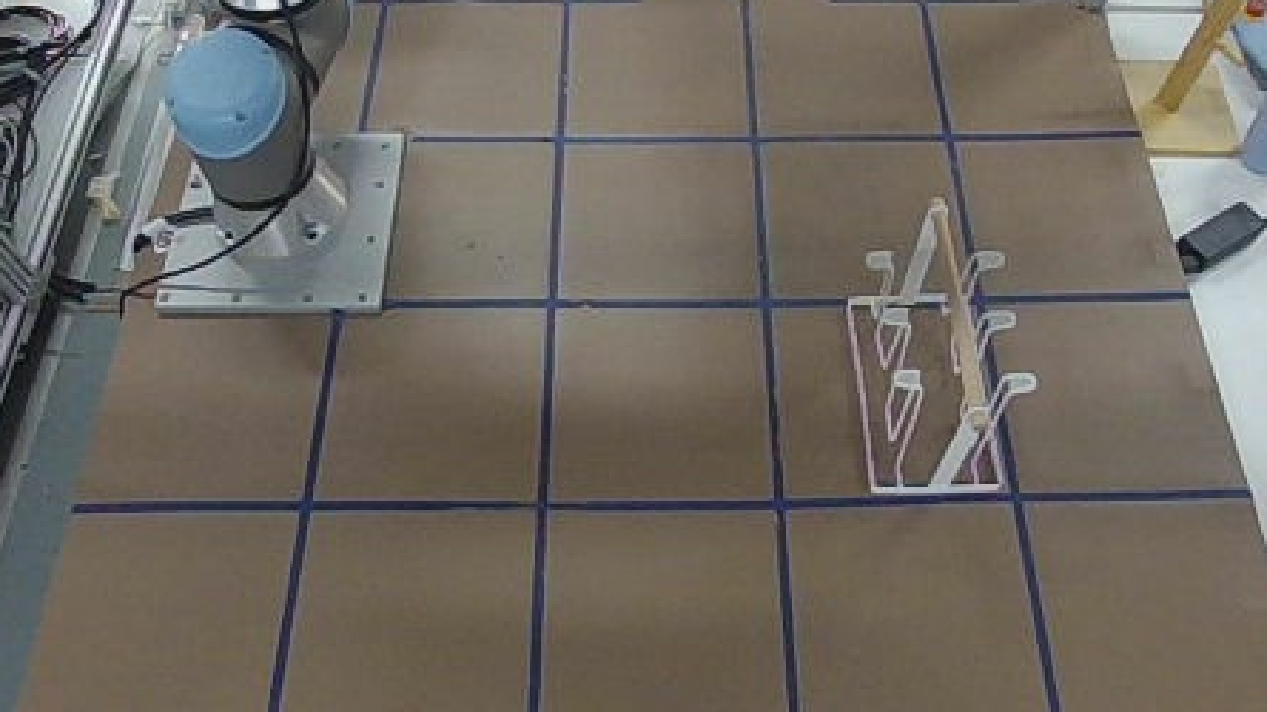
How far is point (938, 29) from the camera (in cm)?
139.0
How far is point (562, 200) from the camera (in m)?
1.25
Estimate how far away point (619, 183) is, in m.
1.26
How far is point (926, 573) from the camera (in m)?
1.02
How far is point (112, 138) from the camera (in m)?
2.32
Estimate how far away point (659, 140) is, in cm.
129.4
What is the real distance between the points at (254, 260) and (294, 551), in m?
0.35
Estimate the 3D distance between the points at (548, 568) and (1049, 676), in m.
0.48
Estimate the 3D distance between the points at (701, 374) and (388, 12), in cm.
67.9
